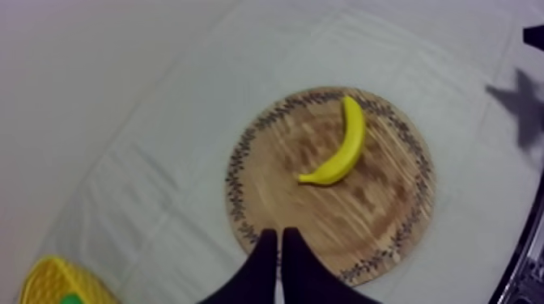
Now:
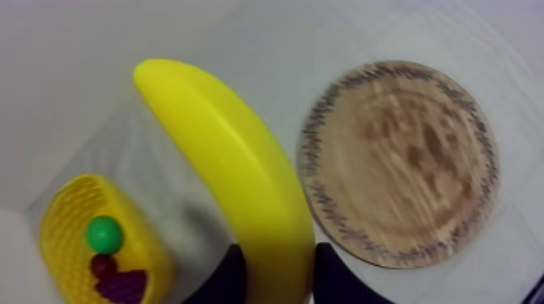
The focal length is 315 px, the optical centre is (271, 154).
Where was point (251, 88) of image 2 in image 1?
[176, 150]
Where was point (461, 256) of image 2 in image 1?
[412, 258]
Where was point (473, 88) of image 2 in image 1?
[387, 92]
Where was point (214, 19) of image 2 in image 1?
[134, 94]
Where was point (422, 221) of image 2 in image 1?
[358, 235]
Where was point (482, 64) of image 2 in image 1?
[391, 65]
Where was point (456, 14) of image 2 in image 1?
[357, 26]
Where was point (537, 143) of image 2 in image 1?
[470, 123]
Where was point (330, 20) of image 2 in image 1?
[236, 69]
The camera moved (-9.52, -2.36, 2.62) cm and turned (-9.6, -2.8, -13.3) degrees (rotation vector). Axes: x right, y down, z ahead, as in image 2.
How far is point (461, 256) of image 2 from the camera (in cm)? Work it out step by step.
Match in image 1: (412, 258)
Lens distortion: too large to triangulate
Depth by eye ≈ 39.7 cm
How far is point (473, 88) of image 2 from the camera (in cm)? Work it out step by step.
Match in image 1: (387, 92)
Lens distortion: too large to triangulate
Depth by eye ≈ 44.3 cm
